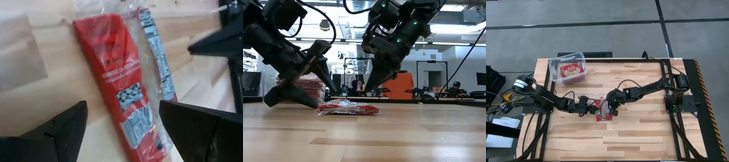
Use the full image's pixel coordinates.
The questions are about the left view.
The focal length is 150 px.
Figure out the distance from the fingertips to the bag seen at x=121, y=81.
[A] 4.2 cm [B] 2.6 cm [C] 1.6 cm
B
